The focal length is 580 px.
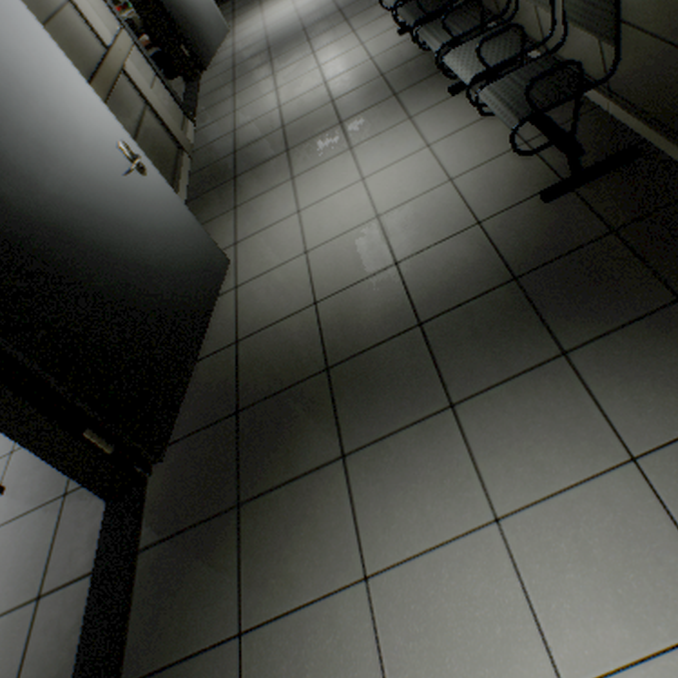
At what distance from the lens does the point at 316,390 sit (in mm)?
2835

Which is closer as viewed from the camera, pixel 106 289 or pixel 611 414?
pixel 611 414

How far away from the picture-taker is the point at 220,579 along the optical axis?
2462mm

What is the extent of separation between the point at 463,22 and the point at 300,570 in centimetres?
344

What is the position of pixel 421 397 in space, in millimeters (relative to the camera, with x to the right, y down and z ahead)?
(359, 233, 2522)

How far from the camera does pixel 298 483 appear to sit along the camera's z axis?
2.56 m

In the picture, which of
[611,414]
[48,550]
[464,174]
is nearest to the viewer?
[611,414]

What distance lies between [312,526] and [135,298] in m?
1.45

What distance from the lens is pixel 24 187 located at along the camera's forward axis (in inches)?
99.3

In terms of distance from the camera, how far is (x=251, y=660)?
7.23 feet

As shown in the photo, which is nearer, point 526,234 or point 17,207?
point 17,207

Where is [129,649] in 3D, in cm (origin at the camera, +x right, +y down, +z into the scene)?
(-77, 114, 247)

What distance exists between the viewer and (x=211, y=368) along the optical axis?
3.31 metres

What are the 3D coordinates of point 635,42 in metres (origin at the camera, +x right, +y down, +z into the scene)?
(1.40, -1.39, 2.45)

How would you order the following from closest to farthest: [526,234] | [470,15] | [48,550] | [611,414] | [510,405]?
1. [611,414]
2. [510,405]
3. [526,234]
4. [48,550]
5. [470,15]

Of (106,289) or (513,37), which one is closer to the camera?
(106,289)

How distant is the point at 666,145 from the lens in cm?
266

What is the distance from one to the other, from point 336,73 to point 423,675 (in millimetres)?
4941

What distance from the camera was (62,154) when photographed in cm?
274

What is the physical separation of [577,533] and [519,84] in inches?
85.5

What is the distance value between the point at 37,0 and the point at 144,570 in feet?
12.4

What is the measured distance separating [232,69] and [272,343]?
5.06 metres

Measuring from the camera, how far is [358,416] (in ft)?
8.61
